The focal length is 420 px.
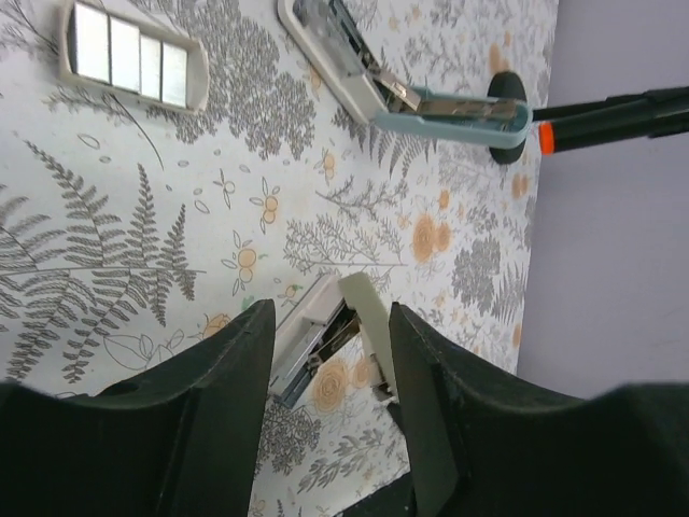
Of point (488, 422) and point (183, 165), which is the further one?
point (183, 165)

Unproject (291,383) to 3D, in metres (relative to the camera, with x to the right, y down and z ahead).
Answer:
(-0.027, 0.074, 0.258)

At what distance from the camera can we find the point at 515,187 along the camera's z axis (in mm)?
603

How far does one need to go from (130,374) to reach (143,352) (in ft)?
0.04

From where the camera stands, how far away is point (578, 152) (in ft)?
2.30

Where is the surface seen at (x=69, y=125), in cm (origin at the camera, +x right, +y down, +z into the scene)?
(-10.8, -5.6, 17.0)

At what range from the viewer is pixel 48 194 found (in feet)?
0.55

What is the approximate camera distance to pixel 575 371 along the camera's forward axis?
677 mm

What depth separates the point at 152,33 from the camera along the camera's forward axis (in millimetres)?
188

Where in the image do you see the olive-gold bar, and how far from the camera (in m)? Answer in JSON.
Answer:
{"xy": [361, 317], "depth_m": 0.255}

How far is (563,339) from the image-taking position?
27.24 inches

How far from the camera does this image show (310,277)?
0.29 m

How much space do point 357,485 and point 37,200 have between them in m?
0.32

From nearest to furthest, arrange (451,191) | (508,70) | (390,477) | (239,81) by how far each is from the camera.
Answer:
1. (239,81)
2. (390,477)
3. (451,191)
4. (508,70)

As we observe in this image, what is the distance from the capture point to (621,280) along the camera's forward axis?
64.9 centimetres

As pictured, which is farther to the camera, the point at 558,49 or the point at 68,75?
the point at 558,49

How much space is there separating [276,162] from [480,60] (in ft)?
1.12

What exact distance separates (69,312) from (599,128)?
46.3 cm
